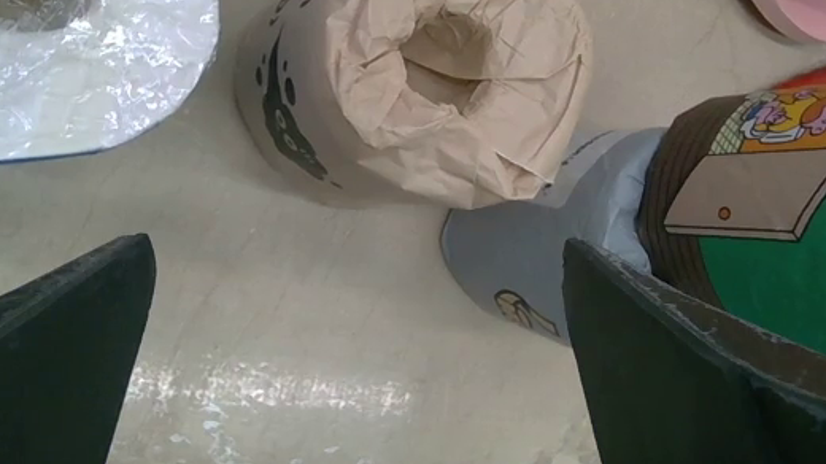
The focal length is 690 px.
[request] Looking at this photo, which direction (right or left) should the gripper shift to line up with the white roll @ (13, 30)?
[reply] Left.
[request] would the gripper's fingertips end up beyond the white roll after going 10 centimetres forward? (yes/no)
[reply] Yes.
